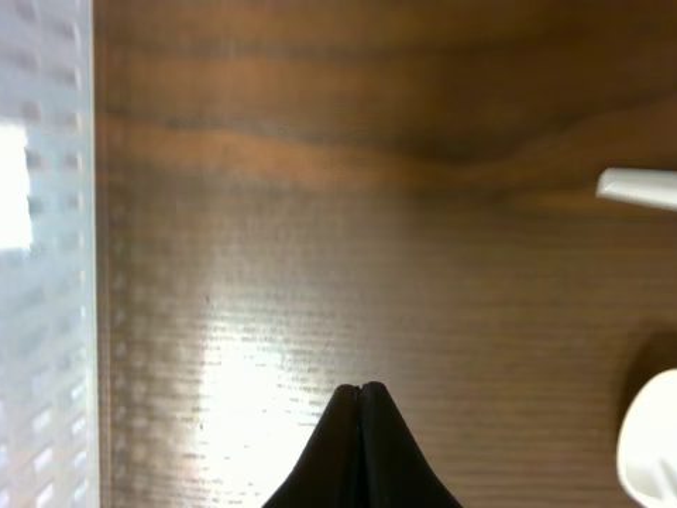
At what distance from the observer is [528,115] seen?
15.9cm

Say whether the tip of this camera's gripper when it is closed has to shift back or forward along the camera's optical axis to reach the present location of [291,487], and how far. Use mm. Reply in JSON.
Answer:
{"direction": "back", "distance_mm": 38}

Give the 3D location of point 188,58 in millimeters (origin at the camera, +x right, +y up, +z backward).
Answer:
(-53, 70, -163)

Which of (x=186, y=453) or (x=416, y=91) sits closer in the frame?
(x=416, y=91)

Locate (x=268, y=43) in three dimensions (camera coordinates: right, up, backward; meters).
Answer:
(-0.024, 0.074, -0.161)

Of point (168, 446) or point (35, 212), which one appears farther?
point (168, 446)

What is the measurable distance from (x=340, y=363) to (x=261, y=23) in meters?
0.127

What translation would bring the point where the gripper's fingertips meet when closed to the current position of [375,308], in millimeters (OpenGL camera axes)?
(11, 14, -79)

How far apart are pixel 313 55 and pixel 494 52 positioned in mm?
63

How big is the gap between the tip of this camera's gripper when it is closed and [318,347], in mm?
83

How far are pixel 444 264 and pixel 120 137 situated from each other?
12.8 centimetres

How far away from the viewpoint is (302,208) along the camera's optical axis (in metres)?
0.169

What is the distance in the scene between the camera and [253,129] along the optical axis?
0.544ft

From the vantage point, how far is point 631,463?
0.175 meters

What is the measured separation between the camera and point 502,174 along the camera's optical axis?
0.534 ft

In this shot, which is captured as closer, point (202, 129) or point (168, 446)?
point (202, 129)

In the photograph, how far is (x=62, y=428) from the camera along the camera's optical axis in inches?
7.07

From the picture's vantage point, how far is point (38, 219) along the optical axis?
6.26 inches

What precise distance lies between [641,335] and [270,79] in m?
0.167

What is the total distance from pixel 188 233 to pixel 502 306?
0.399 ft

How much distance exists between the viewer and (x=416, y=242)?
6.64 inches

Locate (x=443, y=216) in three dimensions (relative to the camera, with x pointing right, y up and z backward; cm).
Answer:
(3.9, 1.4, -16.7)

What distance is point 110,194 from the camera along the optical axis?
0.567ft

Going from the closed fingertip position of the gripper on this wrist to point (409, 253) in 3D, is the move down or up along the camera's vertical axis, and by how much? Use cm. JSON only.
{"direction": "up", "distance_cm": 3.5}

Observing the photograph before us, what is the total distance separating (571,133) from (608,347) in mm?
82
